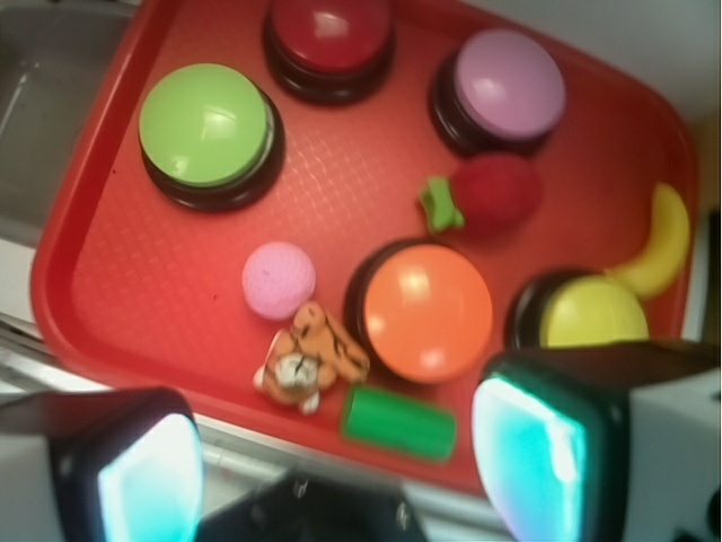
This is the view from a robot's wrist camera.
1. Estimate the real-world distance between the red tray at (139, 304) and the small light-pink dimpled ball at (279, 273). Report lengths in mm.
~91 mm.
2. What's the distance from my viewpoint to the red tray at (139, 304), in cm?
~21.5 cm.
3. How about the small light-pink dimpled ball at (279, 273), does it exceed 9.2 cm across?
No.
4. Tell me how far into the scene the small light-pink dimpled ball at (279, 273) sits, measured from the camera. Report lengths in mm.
~192 mm.
